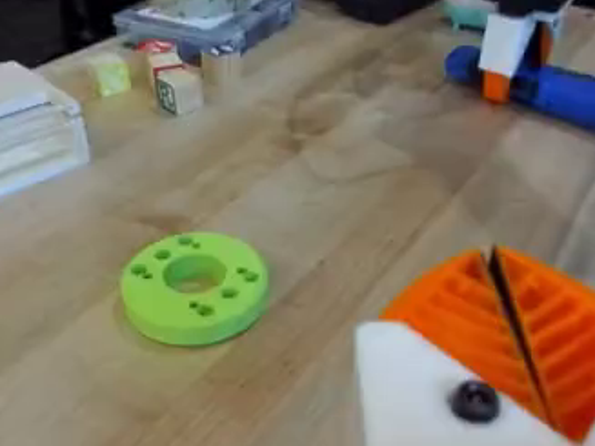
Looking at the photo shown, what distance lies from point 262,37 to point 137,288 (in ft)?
1.48

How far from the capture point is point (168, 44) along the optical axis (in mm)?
670

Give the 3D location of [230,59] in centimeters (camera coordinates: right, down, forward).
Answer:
(-6.6, -16.2, 66.4)

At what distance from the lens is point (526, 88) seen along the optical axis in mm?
627

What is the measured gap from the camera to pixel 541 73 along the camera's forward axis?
61.7 centimetres

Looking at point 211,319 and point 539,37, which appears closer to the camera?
point 211,319

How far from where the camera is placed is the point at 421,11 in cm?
86.4

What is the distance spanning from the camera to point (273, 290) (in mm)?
425

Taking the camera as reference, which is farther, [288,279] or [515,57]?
[515,57]

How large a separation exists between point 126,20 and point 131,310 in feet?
1.47

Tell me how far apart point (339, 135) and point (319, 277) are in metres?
0.20

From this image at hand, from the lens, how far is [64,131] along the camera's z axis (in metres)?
0.53

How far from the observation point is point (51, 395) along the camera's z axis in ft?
1.17

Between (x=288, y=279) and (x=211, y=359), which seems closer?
(x=211, y=359)

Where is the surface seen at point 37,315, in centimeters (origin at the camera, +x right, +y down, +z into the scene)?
(-15.6, 5.6, 40.6)

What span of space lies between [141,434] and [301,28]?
0.58 metres

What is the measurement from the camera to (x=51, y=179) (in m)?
0.53

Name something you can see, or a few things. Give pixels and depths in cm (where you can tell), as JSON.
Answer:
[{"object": "screwdriver", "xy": [574, 93], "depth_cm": 60.0}, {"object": "green ring-shaped disc", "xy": [195, 286]}]
